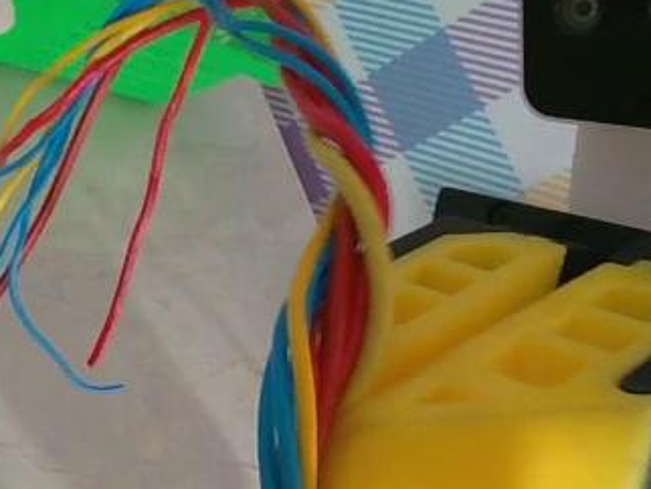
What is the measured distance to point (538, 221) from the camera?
156mm

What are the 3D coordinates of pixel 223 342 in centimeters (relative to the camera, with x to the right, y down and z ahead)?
(-6.6, 6.4, 51.1)

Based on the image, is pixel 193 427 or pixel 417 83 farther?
pixel 417 83

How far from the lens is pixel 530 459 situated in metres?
0.089

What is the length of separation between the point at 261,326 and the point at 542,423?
0.478 m

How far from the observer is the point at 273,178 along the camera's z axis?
0.692m

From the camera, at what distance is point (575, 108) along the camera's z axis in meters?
0.153

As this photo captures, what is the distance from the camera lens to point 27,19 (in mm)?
399

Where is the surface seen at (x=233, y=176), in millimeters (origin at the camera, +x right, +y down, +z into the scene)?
(-73, -53, 630)

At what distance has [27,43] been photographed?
421 millimetres

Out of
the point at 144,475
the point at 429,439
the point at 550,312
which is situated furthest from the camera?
the point at 144,475

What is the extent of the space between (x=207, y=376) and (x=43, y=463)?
5.74 inches

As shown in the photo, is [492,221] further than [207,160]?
No

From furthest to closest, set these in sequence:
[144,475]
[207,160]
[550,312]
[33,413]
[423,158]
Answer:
1. [423,158]
2. [207,160]
3. [144,475]
4. [33,413]
5. [550,312]

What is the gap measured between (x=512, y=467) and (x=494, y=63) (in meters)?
0.698

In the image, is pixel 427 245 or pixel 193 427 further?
pixel 193 427

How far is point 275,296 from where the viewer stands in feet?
1.956

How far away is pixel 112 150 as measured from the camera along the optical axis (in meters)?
0.504

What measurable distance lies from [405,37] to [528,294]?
2.275ft

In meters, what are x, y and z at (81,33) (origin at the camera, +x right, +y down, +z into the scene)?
(-0.129, -0.112, 0.416)

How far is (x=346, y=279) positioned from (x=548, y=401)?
0.090 ft

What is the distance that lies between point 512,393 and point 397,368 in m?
0.015

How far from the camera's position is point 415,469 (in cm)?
8.9
